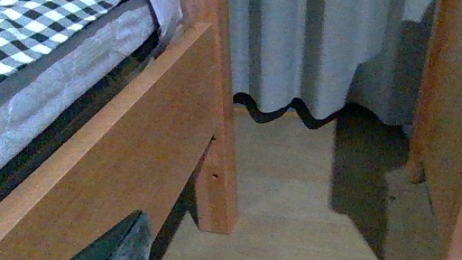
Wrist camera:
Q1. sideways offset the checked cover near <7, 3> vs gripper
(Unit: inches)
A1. 8.3 in to the left

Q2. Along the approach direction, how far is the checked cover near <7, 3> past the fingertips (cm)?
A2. 24.9 cm

